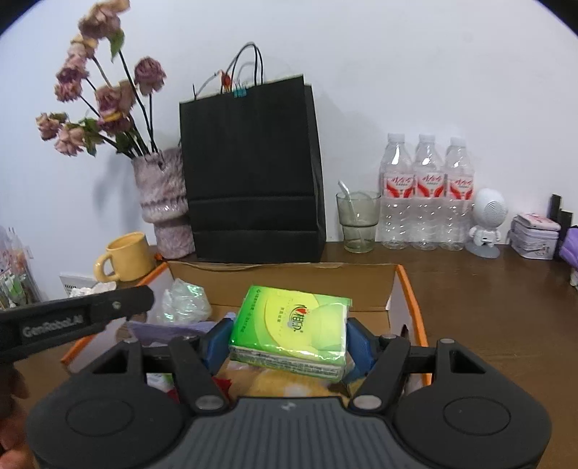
* **measured distance the box at pixel 408,289 to the tissue pack at pixel 291,330 (metres):** 0.18
* **estimated depth of the tissue pack at pixel 291,330 (metres):** 0.13
* **3D distance between the surface at 376,308 and the surface at 133,218 (metres):** 0.70
